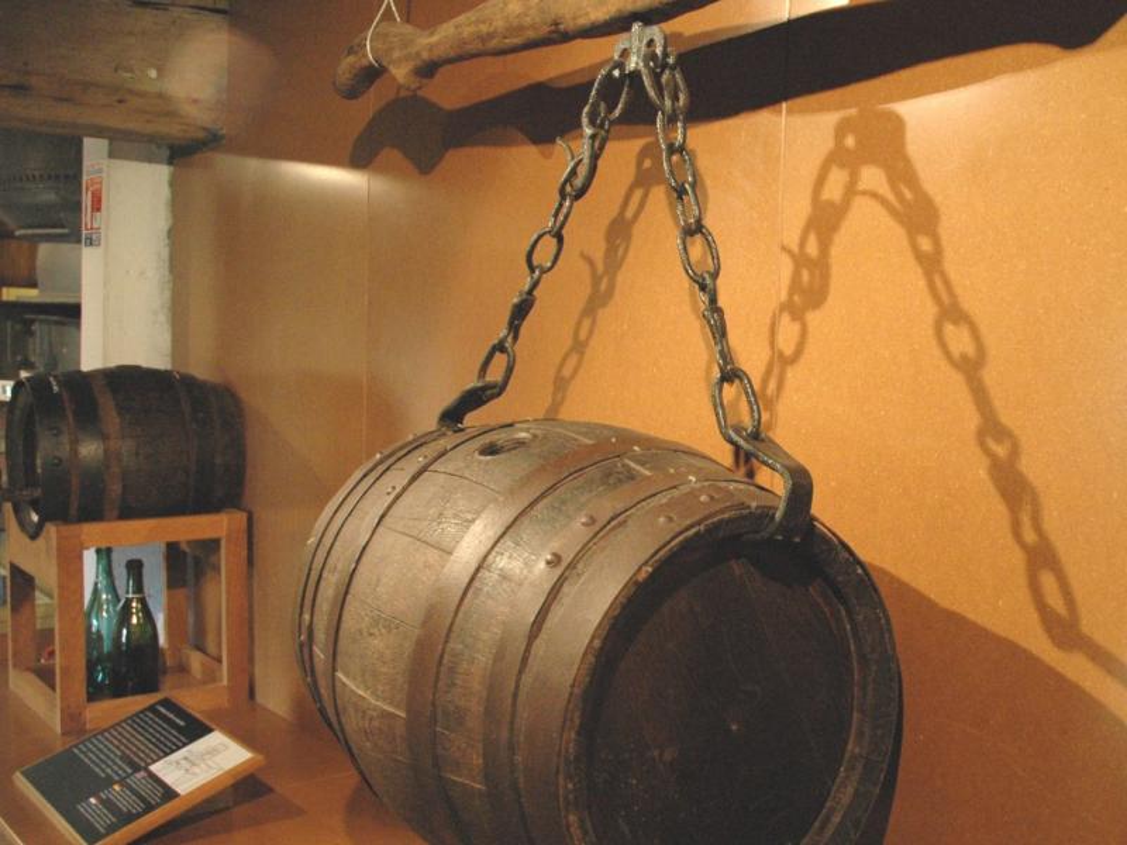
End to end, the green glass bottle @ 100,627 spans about 1ft.
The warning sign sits 12ft from the camera.
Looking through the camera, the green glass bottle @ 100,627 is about 11ft away.
